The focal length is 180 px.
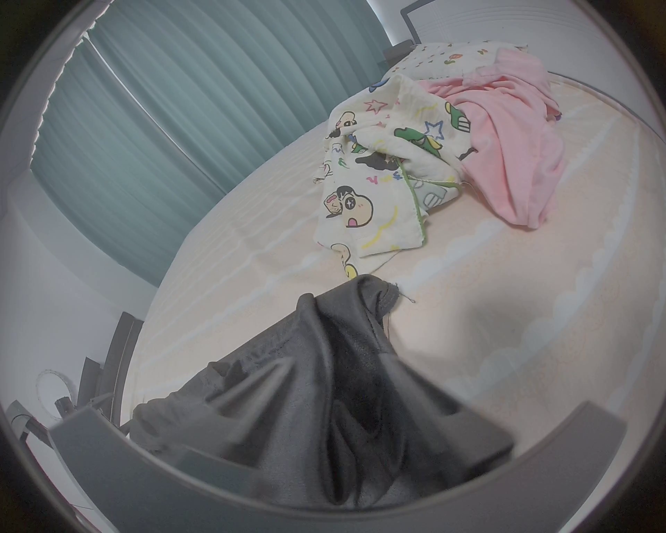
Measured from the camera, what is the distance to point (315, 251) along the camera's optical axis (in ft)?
0.635

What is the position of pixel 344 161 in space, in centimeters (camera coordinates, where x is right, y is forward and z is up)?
(1.2, 17.0, 10.9)

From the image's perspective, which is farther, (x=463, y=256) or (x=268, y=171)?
(x=268, y=171)

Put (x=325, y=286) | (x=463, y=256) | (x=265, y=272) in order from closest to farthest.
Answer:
1. (x=463, y=256)
2. (x=325, y=286)
3. (x=265, y=272)

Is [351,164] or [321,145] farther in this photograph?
[321,145]

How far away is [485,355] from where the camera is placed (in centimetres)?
7.3

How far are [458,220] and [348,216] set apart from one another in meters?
0.091

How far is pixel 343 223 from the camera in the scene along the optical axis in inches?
6.07

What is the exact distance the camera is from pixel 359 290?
12.9 cm

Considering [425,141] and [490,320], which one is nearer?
[490,320]

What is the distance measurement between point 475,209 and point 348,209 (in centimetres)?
10.8

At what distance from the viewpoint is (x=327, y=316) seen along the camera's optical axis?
13.6 cm

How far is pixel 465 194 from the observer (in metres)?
0.131

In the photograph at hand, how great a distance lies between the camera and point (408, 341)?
0.331ft

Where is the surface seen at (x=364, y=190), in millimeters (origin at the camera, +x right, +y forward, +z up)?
(26, 138, 62)

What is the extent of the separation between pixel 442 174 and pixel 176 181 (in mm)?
1753

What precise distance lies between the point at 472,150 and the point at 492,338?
14.5 centimetres

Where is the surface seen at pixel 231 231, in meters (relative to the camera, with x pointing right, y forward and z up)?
(-0.256, 0.416, 0.091)

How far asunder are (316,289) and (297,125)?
1.412 m

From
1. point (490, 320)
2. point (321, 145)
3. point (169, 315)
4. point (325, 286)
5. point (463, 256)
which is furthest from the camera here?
point (321, 145)

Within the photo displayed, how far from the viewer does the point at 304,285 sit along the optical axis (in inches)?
6.84

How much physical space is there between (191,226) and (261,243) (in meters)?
1.643

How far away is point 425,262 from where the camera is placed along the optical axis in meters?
0.123
